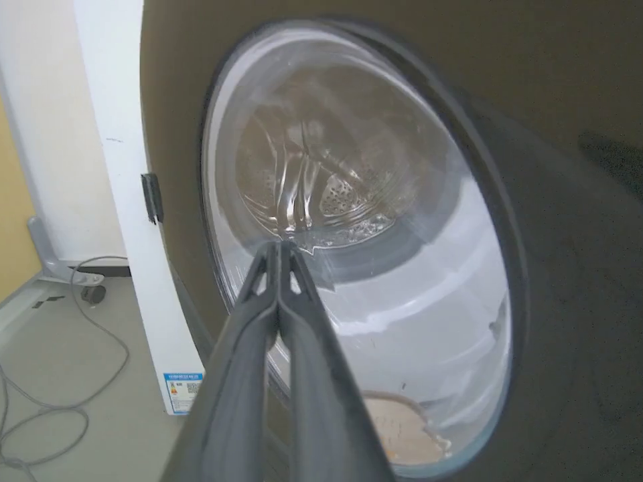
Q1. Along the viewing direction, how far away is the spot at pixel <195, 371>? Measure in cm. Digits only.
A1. 55

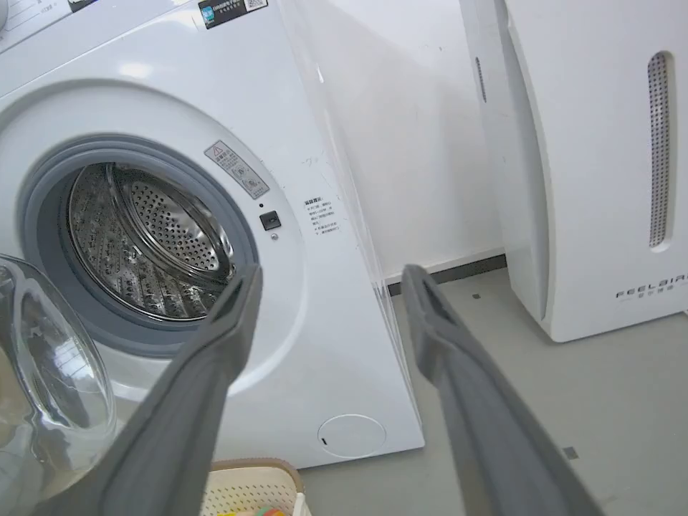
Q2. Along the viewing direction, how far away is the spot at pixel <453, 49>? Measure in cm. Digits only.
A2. 76

